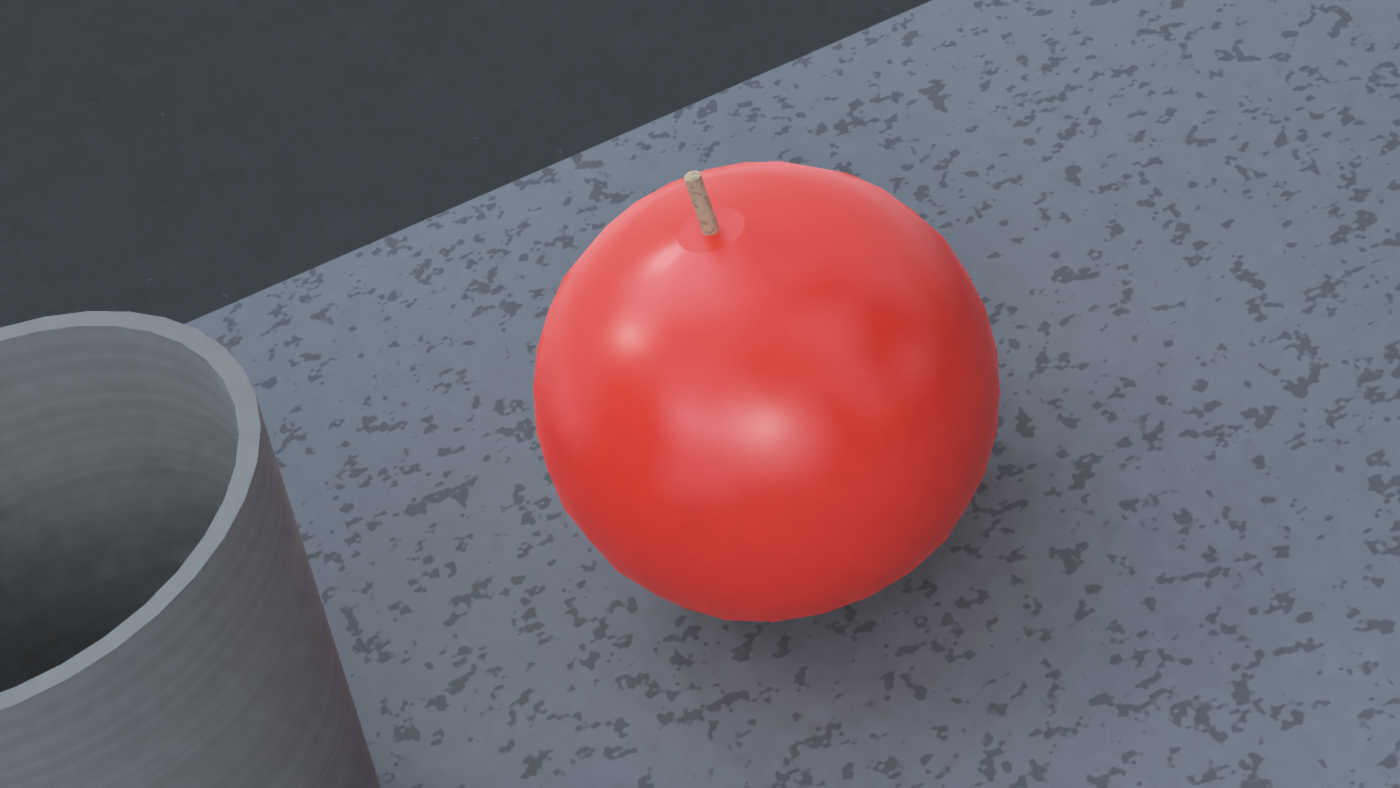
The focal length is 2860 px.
Question: distance camera the surface at [968, 433]
(in meters)
Answer: 0.415 meters

Question: Of the two, the surface at [129, 243] and the surface at [11, 586], which is closest to the camera?
Answer: the surface at [11, 586]

Question: Checking: how far is the surface at [1000, 324] from my camera right now? (in meters)
Answer: 0.480 meters

Question: Need the closer of the surface at [799, 465] and the surface at [331, 613] to the camera.
Answer: the surface at [799, 465]

